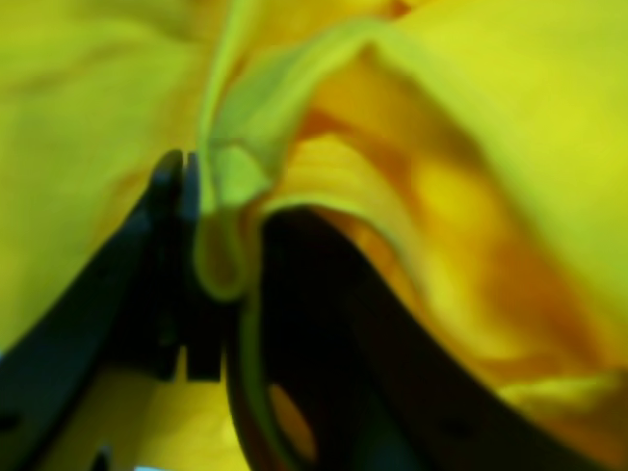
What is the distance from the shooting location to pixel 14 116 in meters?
0.179

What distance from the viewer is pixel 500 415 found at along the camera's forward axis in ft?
0.211

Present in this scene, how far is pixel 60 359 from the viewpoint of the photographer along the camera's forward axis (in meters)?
0.063

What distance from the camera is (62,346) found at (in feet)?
0.213

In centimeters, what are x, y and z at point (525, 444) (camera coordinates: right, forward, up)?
(2.2, 6.0, -2.2)

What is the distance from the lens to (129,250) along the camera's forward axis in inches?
3.32

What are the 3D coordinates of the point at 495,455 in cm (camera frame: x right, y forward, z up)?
(1.8, 5.8, -2.3)

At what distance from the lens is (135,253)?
84mm

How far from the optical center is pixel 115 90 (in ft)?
0.581

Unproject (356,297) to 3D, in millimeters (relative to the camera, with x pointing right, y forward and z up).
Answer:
(6, 81, -9)

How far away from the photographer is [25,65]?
178 mm

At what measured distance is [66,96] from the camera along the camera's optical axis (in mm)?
178
